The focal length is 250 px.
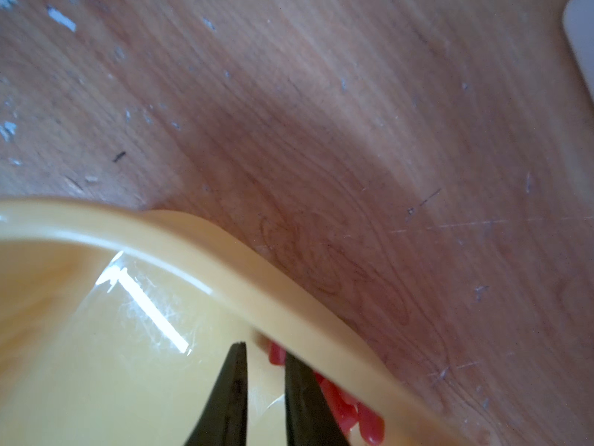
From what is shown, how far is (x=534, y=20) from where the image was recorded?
110 mm

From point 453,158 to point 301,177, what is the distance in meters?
0.067

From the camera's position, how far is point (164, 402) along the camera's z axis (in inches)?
4.30

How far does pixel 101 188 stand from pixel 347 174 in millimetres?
100

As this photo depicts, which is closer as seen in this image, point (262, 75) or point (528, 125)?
point (262, 75)

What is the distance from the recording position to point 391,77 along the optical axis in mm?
105

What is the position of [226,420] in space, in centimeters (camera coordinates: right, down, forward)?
(-1.8, 4.6, 6.1)

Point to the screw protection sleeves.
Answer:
(333,402)

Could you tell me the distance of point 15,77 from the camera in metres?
0.081

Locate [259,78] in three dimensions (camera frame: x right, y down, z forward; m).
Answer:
(-0.015, -0.053, 0.096)

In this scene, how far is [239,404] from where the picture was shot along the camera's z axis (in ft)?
0.228

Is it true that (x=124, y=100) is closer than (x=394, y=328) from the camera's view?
Yes

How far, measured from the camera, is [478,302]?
0.423 feet

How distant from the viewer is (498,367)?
137 millimetres

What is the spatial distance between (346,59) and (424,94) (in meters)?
0.036

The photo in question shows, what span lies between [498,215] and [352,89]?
0.280ft

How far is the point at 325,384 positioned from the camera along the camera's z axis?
11.2 centimetres
